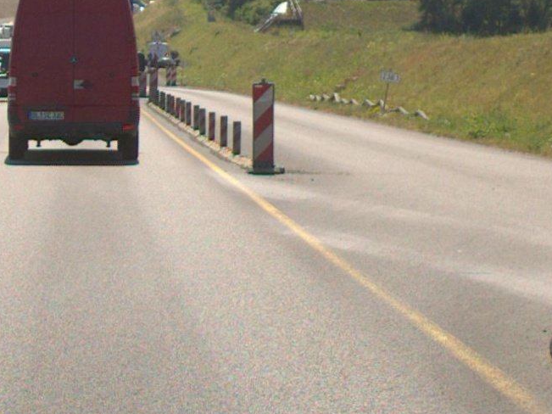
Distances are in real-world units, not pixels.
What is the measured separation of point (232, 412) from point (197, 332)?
367cm

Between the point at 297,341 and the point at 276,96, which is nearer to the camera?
the point at 297,341

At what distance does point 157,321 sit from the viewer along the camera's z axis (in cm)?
1686

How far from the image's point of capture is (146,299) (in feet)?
62.0

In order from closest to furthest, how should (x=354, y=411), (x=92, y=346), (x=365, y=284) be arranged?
(x=354, y=411)
(x=92, y=346)
(x=365, y=284)

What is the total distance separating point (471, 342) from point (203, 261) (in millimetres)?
5988

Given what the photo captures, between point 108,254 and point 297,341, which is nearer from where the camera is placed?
point 297,341

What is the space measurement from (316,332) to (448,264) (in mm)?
5485

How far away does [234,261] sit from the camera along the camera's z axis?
2203 cm

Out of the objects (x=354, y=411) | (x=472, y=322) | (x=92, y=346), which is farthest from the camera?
(x=472, y=322)

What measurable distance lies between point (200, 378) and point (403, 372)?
3.59ft

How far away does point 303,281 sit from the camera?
19952 mm

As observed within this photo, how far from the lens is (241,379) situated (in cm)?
1404

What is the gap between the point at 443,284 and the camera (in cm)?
1992

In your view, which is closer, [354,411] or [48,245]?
[354,411]

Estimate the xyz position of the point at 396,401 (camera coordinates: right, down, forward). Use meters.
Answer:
(0.54, 0.87, 13.27)

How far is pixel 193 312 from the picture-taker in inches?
689

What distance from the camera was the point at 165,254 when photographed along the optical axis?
22.5 metres

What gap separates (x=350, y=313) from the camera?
17.7 metres

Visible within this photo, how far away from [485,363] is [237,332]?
1.92 m

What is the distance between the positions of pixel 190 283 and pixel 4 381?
612cm

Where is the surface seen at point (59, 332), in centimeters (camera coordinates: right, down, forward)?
(-120, 69, 1615)

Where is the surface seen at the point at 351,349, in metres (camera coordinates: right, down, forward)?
(0.39, 0.75, 15.41)
